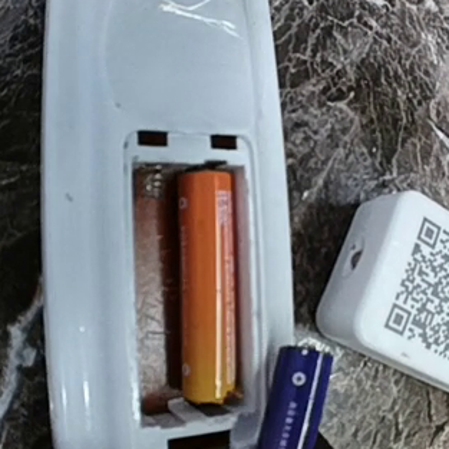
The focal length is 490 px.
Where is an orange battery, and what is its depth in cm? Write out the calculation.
Pixel: (204, 192)
Edges: (205, 171), (210, 402)
Size in the image = √((210 - 205)² + (402 - 171)²) = 231 px
Actual size ≈ 4.2 cm
Distance from the camera = focal length · actual size / size in the image = 490 · 4.2 / 231 = 8.9 cm
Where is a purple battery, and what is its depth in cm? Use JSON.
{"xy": [287, 438], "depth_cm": 7.5}
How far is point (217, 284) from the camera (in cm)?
8.6
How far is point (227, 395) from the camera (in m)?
0.085
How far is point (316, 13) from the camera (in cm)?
12.3
